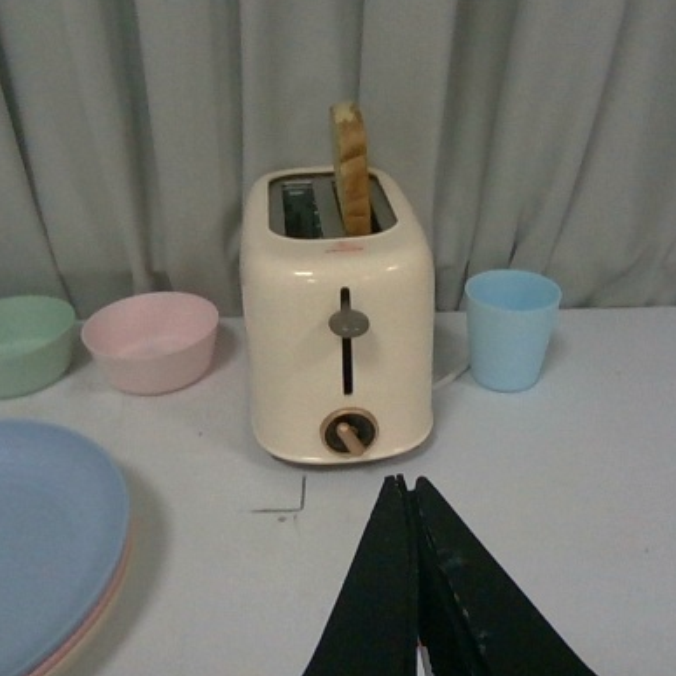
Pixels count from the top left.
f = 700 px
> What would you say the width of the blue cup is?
2.6 in
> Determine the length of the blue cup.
4.1 in
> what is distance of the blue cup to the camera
22.4 in
